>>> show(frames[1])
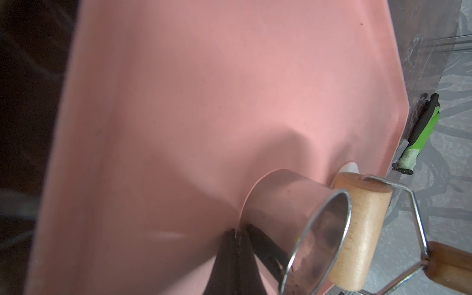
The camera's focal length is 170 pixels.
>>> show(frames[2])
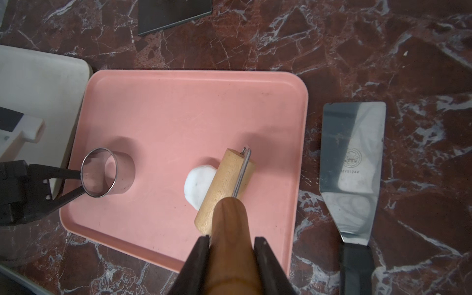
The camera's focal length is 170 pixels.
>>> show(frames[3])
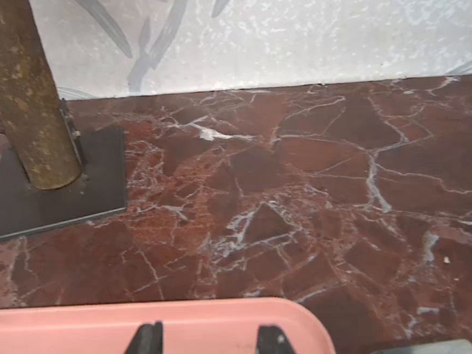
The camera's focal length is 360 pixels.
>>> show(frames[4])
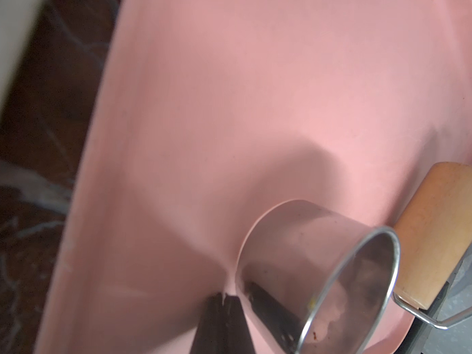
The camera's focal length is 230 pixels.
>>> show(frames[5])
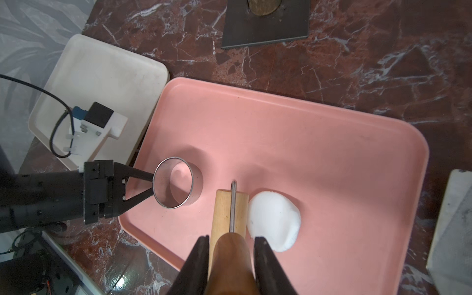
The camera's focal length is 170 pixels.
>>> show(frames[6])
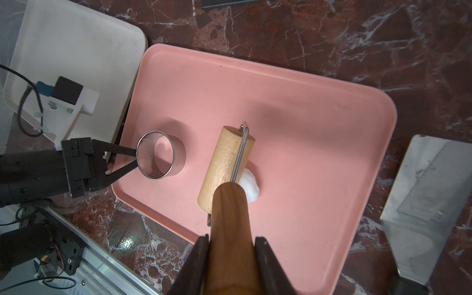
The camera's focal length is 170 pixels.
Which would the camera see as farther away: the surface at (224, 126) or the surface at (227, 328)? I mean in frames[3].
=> The surface at (224, 126).
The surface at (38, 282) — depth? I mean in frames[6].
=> 14.8 inches.
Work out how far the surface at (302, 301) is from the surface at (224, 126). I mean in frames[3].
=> 8.9 inches.
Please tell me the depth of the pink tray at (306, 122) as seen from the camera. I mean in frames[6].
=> 8.8 inches.
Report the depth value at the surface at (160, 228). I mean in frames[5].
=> 10.7 inches.
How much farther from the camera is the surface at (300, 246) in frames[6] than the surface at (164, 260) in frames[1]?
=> 5.9 inches.
